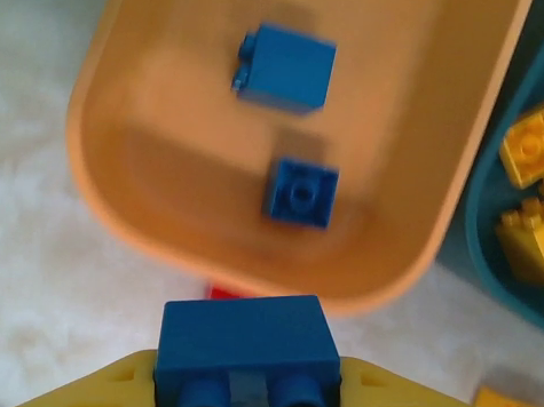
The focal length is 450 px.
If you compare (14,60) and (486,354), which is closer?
(14,60)

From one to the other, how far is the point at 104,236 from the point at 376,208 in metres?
0.145

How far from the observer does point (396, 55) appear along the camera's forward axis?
261 millimetres

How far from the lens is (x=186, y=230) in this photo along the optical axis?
22.7 centimetres

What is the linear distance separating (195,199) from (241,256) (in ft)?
0.134

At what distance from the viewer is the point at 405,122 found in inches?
9.94

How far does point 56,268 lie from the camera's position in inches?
8.82

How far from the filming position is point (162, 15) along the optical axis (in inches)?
8.79

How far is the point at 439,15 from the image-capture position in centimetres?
25.9

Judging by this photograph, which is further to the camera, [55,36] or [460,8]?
[460,8]

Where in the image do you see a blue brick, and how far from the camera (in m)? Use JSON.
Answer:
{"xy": [245, 340], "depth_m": 0.076}

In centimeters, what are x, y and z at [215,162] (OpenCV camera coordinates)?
(-3.0, -2.1, 23.9)

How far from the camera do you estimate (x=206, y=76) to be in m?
0.237

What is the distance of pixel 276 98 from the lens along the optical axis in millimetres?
220

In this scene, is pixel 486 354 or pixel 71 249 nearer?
pixel 71 249

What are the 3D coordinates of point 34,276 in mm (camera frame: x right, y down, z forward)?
(-121, 37, 221)

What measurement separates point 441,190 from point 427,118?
0.048 m

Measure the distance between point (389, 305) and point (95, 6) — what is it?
0.758ft
